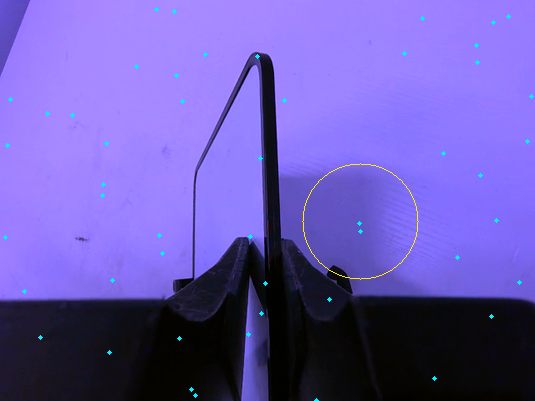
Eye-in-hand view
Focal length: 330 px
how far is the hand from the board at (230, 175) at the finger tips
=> Around 2.0 in
